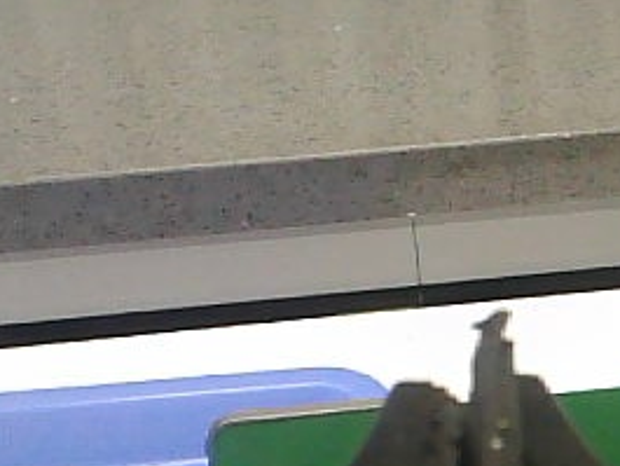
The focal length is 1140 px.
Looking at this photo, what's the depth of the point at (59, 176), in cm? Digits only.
58.1

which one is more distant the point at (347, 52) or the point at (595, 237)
point at (347, 52)

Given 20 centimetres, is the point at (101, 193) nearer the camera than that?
No.

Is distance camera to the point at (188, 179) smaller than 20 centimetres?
No.

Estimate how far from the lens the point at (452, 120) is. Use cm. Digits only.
59.0

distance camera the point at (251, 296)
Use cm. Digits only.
60.7

